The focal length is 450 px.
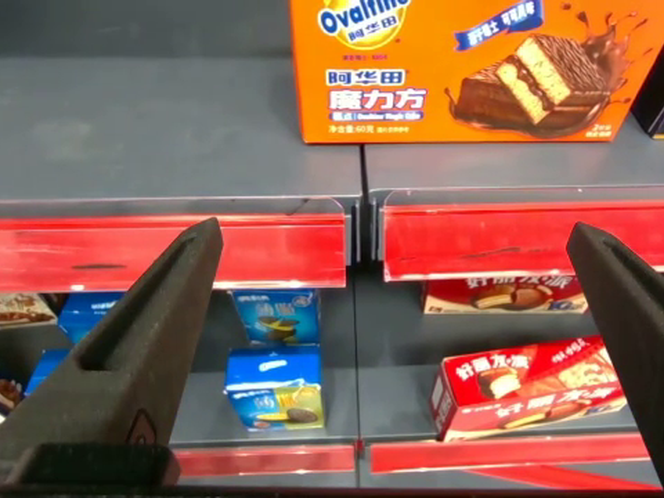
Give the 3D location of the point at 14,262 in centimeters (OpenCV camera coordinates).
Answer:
(-16.5, 0.7, 24.8)

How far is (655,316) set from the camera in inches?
3.29

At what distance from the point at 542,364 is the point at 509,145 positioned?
0.312m

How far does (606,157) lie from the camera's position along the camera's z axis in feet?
0.780

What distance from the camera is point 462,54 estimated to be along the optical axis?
0.210 m

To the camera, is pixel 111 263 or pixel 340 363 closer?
pixel 111 263

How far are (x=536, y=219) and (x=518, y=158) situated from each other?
0.039 meters

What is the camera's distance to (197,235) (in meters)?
0.113

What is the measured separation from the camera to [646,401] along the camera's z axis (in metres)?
0.085

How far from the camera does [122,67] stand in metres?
0.315

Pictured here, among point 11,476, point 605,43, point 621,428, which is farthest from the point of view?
point 621,428

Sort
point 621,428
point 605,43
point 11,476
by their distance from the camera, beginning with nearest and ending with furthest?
point 11,476 < point 605,43 < point 621,428

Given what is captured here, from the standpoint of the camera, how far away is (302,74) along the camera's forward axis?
0.723 ft

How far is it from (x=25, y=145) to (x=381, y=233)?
0.208m

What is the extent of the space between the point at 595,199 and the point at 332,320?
17.31 inches

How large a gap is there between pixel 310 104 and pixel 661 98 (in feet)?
0.630

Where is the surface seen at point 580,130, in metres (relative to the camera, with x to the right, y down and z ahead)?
(0.137, -0.065, 0.238)

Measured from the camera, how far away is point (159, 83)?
0.986ft

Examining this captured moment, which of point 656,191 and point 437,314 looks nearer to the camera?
point 656,191

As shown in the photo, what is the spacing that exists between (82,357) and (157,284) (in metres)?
0.023

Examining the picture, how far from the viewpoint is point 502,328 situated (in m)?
0.598

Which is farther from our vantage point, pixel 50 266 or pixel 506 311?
pixel 506 311

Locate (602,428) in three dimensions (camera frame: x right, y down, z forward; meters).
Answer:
(0.320, 0.212, 0.509)
